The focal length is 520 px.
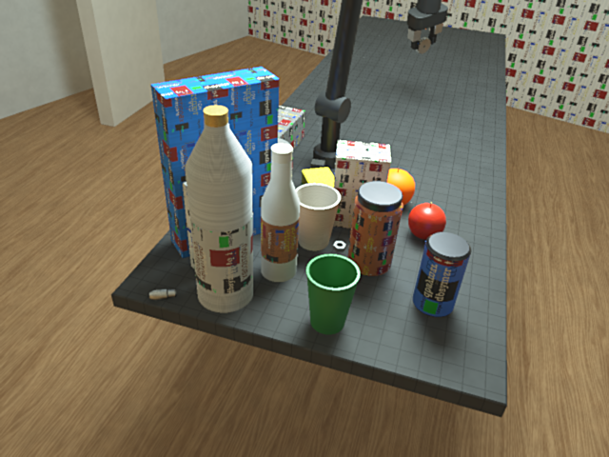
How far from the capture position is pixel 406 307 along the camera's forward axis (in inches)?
32.25

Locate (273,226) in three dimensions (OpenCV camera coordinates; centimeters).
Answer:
(-4.7, -0.4, 78.6)

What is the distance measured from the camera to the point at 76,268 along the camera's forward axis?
1.962 m

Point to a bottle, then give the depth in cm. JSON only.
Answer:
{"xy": [221, 215], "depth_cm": 68.3}

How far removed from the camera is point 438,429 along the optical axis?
58.61 inches

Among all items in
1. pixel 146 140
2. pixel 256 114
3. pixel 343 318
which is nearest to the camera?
pixel 343 318

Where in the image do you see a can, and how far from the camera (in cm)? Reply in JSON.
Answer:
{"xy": [441, 273], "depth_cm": 75.1}

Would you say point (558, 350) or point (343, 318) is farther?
point (558, 350)

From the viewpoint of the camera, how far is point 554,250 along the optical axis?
219.9 cm

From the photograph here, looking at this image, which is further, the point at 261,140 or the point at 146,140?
the point at 146,140

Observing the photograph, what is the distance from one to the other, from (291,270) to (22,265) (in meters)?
1.528

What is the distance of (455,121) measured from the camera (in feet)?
4.594

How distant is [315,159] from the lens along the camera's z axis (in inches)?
44.39

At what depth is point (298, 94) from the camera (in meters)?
1.494

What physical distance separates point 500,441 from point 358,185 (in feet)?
3.245

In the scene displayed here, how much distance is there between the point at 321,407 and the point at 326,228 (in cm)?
82.6

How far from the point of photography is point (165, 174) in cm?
82.9

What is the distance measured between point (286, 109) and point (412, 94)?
1.605ft

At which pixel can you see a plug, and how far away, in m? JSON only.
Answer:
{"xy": [163, 294], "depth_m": 0.798}

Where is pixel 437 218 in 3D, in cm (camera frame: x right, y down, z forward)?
(23.8, -1.8, 92.7)
